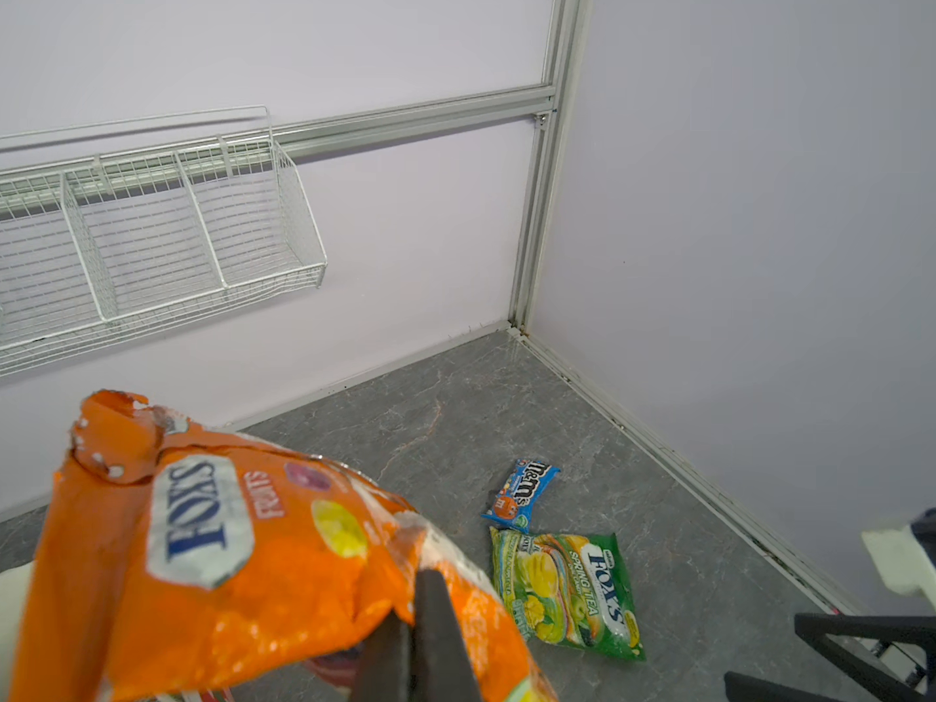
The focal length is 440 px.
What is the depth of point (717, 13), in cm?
49.7
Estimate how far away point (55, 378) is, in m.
0.570
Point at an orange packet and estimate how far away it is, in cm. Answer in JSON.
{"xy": [228, 556], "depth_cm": 6.7}
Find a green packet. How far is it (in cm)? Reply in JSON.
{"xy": [560, 577], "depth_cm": 48.8}
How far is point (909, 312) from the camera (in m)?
0.430
